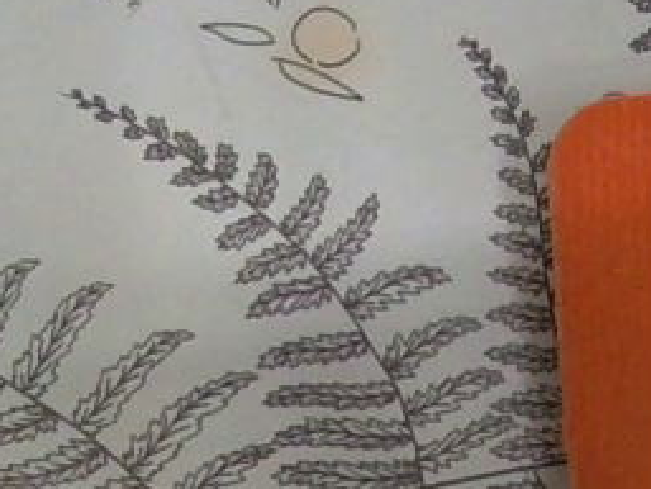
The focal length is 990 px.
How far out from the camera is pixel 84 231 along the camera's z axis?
0.11 meters

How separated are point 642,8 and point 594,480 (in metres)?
0.06

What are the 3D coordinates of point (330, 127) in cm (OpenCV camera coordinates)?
(0.1, -1.3, 11.0)

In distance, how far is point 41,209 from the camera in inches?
4.26

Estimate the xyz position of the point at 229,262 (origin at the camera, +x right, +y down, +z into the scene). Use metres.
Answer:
(-0.010, 0.002, 0.107)

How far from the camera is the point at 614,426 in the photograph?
0.10 metres

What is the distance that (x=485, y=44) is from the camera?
11.3 cm

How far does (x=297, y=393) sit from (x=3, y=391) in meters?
0.03

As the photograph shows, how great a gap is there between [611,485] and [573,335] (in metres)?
0.02

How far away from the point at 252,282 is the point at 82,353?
0.062ft

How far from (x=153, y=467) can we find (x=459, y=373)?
0.03 metres

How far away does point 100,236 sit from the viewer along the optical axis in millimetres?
107

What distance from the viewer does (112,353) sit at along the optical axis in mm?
104

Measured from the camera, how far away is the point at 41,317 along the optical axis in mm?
105

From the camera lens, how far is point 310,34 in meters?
0.11

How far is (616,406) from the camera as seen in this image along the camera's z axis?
9.8cm

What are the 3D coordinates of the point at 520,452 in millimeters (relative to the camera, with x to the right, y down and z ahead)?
(21, 22, 102)
